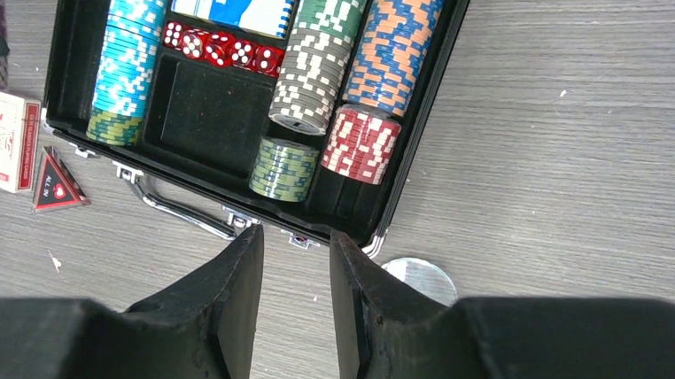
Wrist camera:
<question>What is the depth gap between the gripper fingertips and the red dice @ (222, 39), along the approach direction only? Answer in centimeters. Leave out the unit.</question>
<answer>17.1</answer>
<question>Left of the end effector or right of it, where's the red dice @ (222, 39)?</question>
<answer>left</answer>
<question>my fingertips and the silver latch @ (298, 242), less than 20 cm apart? Reply YES or NO.</question>
<answer>YES</answer>
